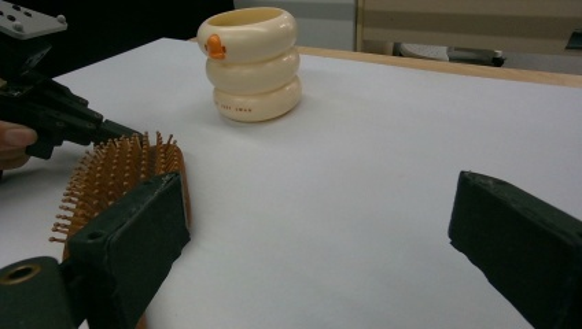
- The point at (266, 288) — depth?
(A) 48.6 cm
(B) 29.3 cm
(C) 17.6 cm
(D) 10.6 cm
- (C)
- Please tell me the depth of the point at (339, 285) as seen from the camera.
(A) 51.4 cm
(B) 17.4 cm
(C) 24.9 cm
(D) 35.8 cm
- (B)
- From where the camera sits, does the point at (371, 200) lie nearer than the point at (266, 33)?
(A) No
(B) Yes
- (B)
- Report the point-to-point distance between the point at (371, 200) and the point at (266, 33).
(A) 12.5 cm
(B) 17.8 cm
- (B)
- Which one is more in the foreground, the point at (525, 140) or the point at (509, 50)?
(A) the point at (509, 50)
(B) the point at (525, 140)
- (B)
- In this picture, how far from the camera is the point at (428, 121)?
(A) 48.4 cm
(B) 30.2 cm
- (B)
